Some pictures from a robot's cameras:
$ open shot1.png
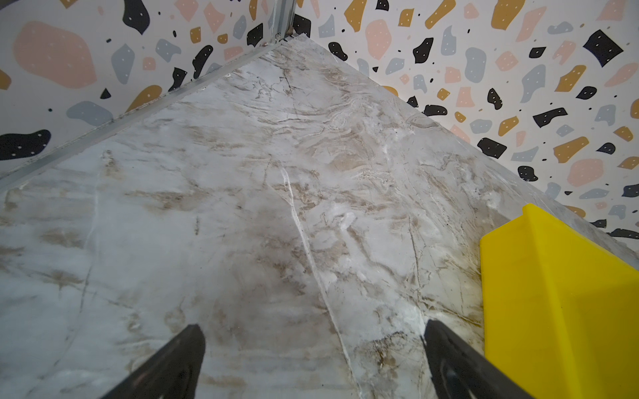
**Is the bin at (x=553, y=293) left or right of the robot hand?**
right

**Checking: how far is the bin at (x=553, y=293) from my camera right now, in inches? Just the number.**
7.9

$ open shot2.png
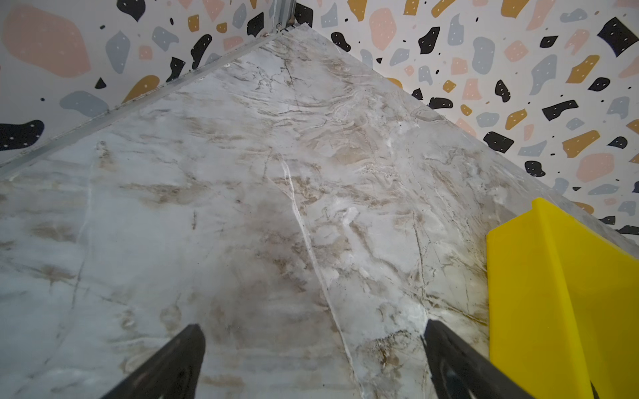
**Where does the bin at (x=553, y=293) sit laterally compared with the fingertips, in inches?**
right by 8.3

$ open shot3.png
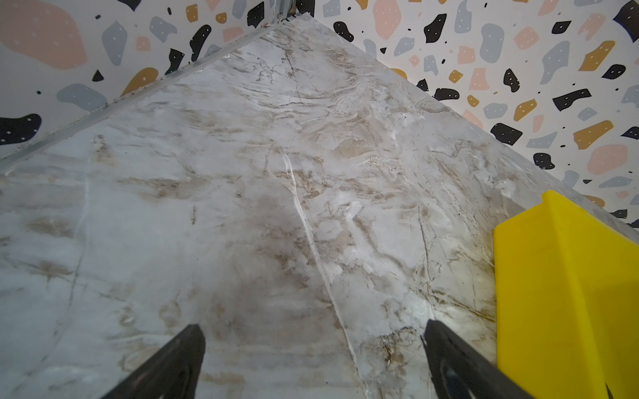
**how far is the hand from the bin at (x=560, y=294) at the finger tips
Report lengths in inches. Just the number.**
9.1

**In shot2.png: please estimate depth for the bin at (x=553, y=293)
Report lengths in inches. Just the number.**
7.7

